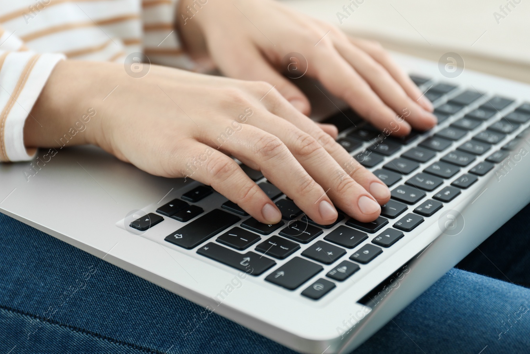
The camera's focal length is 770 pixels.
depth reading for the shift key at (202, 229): 0.344 meters
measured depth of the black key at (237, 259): 0.323 meters
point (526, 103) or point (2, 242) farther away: point (526, 103)
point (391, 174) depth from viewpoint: 0.393 meters
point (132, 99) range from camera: 0.402 meters
